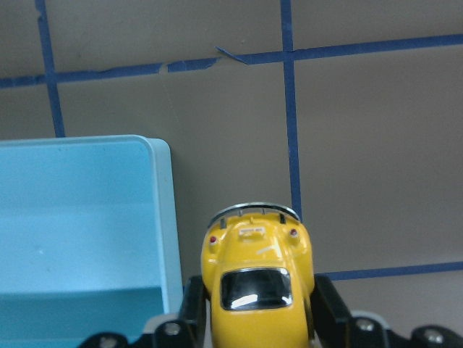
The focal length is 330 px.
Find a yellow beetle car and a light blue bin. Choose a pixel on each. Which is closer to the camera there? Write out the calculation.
Yellow beetle car: at (256, 255), depth ≈ 14.1 cm
Light blue bin: at (90, 260), depth ≈ 36.6 cm
Comparison: 14.1 < 36.6
Closer to the camera: yellow beetle car
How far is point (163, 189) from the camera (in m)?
0.29
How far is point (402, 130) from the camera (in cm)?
33.7
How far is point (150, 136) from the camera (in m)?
0.34
